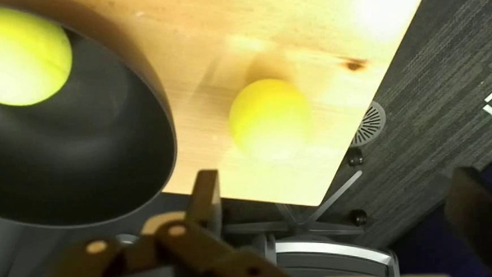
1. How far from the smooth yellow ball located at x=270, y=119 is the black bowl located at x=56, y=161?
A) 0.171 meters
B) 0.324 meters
A) 0.171 meters
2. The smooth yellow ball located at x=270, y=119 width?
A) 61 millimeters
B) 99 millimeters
A) 61 millimeters
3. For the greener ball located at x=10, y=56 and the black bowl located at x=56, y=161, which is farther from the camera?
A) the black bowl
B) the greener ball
A) the black bowl
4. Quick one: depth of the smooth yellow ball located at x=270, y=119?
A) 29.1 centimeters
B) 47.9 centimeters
A) 29.1 centimeters
